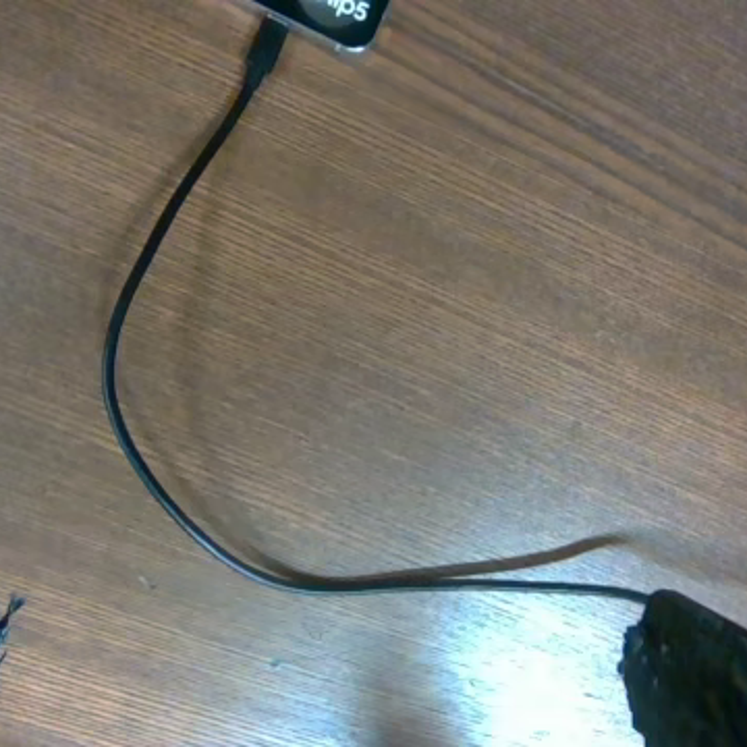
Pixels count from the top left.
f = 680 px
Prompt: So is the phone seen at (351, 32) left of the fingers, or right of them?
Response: right

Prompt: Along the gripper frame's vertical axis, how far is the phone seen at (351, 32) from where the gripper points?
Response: 0.083m up

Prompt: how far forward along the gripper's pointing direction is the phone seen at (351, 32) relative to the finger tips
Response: 0.213m

